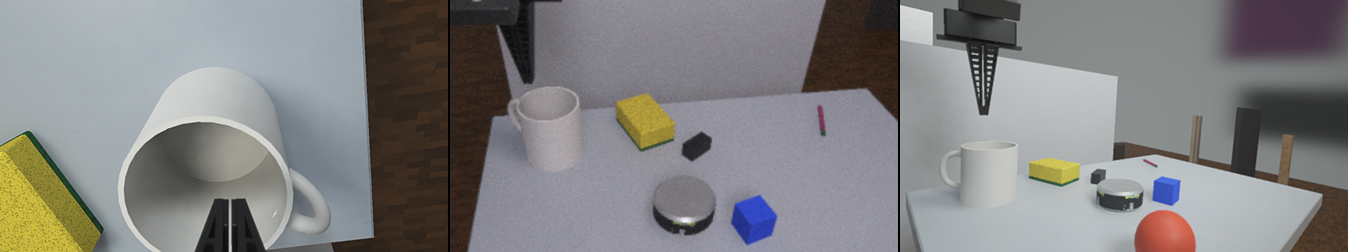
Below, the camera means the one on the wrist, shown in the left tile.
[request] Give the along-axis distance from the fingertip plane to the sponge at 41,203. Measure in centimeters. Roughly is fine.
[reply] 11 centimeters
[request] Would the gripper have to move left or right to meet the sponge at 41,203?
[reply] Left
